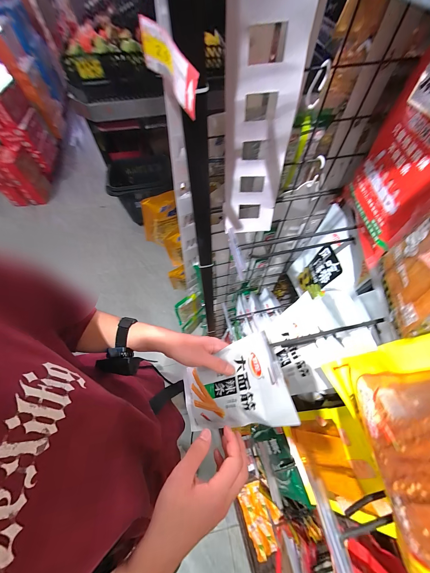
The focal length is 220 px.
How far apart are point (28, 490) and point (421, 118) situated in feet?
1.77

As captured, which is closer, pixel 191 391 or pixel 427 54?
pixel 427 54

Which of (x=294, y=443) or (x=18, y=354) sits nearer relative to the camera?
(x=18, y=354)

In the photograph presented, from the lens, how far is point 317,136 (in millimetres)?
342

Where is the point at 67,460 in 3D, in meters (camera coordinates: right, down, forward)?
(-0.152, 0.179, 0.229)

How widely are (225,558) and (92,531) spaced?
1267 millimetres

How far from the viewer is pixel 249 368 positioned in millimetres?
350

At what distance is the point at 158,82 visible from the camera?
1.33 metres

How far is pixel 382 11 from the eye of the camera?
0.25 metres

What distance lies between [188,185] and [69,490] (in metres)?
0.42

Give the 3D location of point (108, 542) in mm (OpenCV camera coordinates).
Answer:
(-113, 272, 237)

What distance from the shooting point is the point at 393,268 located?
253mm

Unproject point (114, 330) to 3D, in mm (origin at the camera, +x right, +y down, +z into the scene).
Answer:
(-179, 79, 396)

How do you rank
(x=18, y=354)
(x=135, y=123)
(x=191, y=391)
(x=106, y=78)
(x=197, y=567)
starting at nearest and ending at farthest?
(x=18, y=354)
(x=191, y=391)
(x=197, y=567)
(x=106, y=78)
(x=135, y=123)

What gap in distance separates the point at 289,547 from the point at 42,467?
491 millimetres

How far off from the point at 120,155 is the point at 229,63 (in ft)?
6.44

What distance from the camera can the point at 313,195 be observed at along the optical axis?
44.2 centimetres

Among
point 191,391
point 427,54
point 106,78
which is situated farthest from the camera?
point 106,78

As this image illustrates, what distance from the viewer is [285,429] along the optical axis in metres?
0.49

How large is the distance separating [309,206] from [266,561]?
133.3 cm

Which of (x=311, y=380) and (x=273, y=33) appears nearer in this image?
(x=273, y=33)

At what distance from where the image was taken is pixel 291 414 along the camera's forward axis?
294 mm

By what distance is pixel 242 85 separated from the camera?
25.8cm
